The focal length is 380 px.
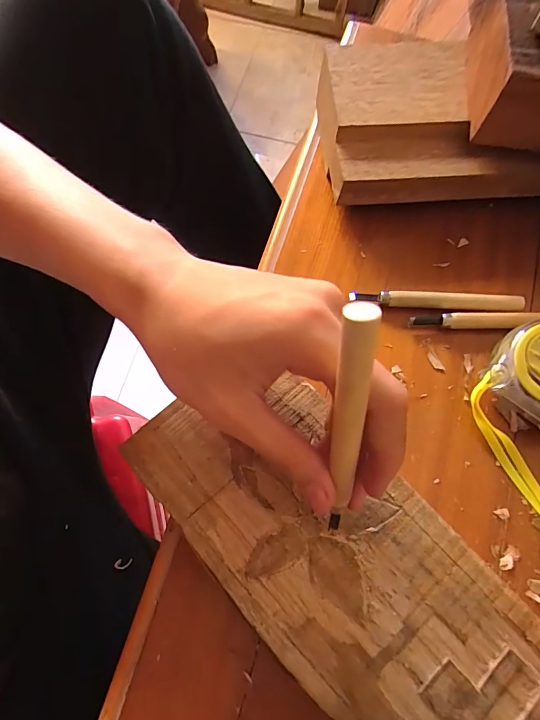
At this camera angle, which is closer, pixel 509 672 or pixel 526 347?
pixel 509 672

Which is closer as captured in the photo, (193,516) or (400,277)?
(193,516)

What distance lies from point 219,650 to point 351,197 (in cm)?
32.9

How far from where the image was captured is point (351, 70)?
317 millimetres

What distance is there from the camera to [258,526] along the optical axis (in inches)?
7.93

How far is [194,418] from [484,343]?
0.728 ft

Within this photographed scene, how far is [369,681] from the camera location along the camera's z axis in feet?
0.586

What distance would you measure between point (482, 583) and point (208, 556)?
5.81 inches

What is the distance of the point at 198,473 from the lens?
0.209 meters

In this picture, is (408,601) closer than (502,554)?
Yes

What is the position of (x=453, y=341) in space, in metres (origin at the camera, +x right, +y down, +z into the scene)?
(0.136, -0.012, 0.293)

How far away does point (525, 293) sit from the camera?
11.89 inches

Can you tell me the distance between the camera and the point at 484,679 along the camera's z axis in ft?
0.601

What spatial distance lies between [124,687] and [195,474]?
13.4 centimetres

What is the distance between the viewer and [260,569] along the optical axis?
19.3 centimetres

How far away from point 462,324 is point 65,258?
0.266 metres

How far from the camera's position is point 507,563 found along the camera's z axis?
239 mm

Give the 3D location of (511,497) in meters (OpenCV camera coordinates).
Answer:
(0.161, 0.093, 0.255)

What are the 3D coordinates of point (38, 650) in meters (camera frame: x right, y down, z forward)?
(-0.186, 0.234, 0.275)

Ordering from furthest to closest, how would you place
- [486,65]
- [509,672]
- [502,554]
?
1. [486,65]
2. [502,554]
3. [509,672]

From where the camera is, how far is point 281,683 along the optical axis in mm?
206

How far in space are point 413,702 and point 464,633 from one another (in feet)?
0.139

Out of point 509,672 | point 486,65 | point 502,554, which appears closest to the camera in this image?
point 509,672
